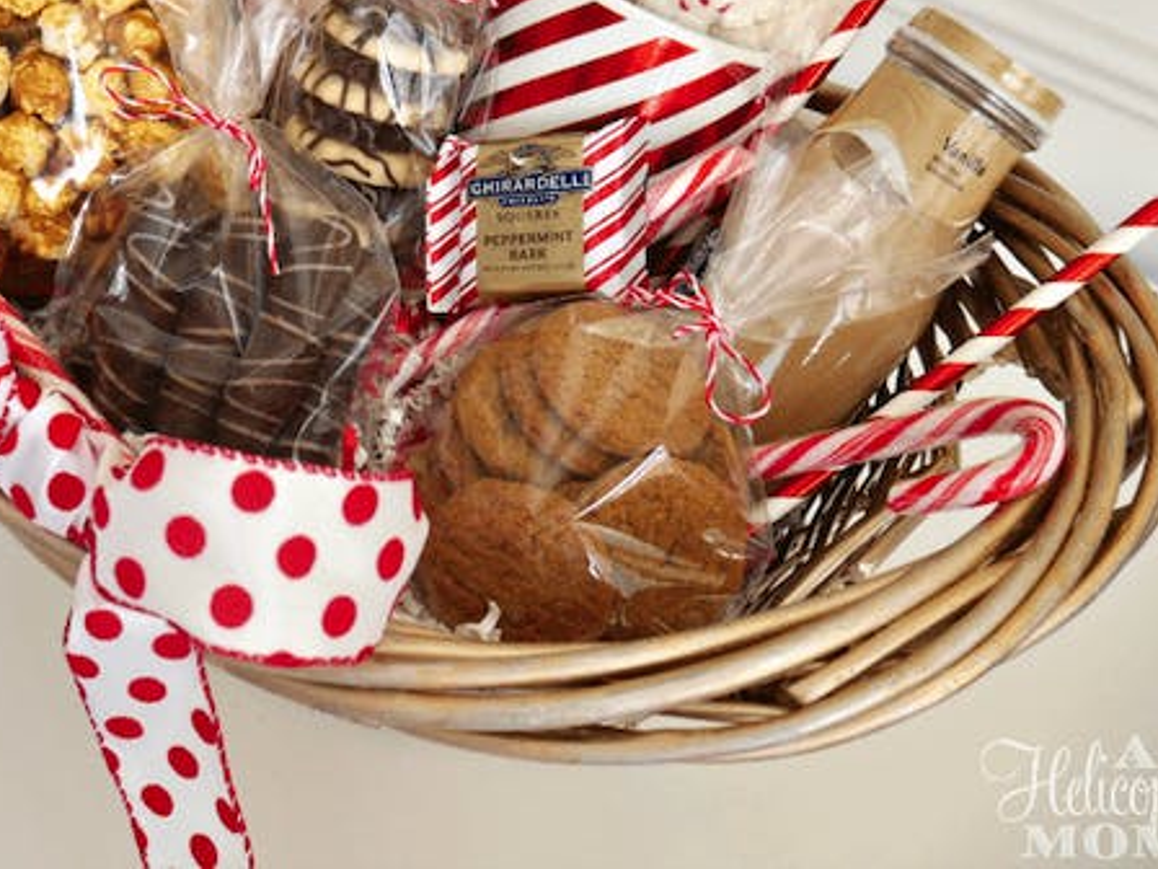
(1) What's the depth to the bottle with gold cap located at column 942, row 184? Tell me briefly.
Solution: Around 51.0 centimetres.
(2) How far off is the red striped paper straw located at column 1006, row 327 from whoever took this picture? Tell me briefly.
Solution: Around 49.4 centimetres.
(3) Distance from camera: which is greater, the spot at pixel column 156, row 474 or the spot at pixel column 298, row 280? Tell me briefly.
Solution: The spot at pixel column 298, row 280, I'd say.
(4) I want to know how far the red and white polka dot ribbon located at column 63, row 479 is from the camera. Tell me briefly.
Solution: It's about 44.3 centimetres away.
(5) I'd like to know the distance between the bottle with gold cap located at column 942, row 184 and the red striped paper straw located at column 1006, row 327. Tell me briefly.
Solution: About 4.1 centimetres.
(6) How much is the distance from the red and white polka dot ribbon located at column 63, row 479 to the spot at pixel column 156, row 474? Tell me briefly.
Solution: ~3.5 centimetres
